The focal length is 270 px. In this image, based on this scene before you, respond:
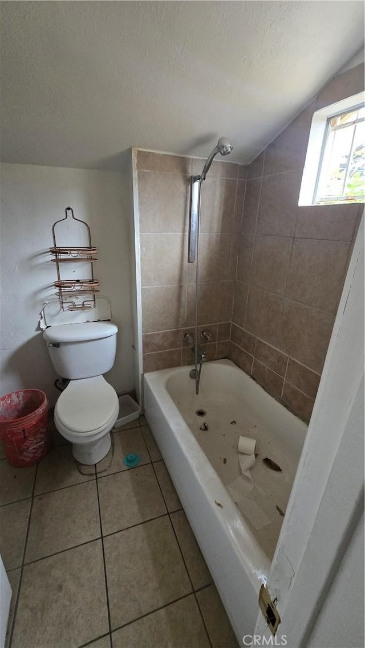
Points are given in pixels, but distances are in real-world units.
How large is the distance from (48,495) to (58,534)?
0.24m

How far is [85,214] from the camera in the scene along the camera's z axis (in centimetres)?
170

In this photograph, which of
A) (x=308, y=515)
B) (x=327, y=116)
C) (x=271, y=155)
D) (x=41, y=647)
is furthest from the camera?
(x=271, y=155)

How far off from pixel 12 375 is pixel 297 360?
185cm

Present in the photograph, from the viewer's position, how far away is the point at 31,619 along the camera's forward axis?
104 centimetres

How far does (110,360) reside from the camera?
1.87 m

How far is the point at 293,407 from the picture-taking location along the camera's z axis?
5.16 feet

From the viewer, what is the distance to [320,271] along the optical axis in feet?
4.28

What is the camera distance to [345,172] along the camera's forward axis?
1262 millimetres

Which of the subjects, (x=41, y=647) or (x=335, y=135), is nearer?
(x=41, y=647)

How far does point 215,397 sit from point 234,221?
4.26 ft

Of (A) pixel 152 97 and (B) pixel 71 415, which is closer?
(A) pixel 152 97

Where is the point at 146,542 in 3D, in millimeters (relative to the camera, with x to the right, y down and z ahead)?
(-174, 1052, 1289)

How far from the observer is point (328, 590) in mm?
354

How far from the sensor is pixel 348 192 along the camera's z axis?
1260 mm

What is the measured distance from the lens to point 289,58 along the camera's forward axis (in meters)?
1.02

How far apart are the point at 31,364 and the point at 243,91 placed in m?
1.97

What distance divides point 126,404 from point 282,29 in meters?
2.22

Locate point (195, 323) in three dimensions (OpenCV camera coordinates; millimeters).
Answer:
(94, -6, 1965)

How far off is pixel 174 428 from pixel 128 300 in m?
0.97

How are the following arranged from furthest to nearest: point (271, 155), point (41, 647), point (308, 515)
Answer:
point (271, 155), point (41, 647), point (308, 515)

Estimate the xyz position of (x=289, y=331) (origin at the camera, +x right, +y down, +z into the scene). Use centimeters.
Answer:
(61, 4, 153)

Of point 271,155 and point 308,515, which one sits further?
point 271,155
